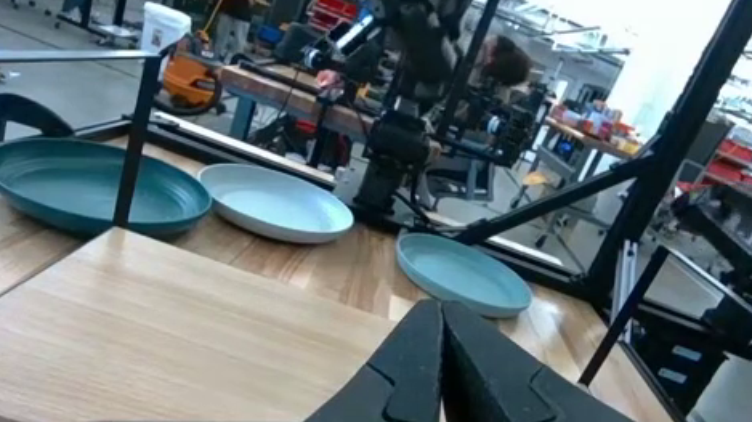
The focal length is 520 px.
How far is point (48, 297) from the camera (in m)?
0.305
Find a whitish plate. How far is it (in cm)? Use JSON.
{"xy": [268, 202], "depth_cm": 68.6}
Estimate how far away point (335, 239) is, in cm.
66.6
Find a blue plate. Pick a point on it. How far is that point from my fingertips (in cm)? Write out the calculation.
Where the fingertips would meet: at (446, 324), depth ≈ 11.0 cm
Blue plate: at (456, 271), depth ≈ 70.3 cm
Ahead = object depth − fingertip depth = 70.3 − 11.0 = 59.3 cm
Right of the fingertips ≈ 6.8 cm
Down from the fingertips ≈ 3.3 cm
Total distance = √(ahead² + right² + down²) = √(59.3² + 6.8² + 3.3²) = 59.8 cm
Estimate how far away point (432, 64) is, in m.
0.645
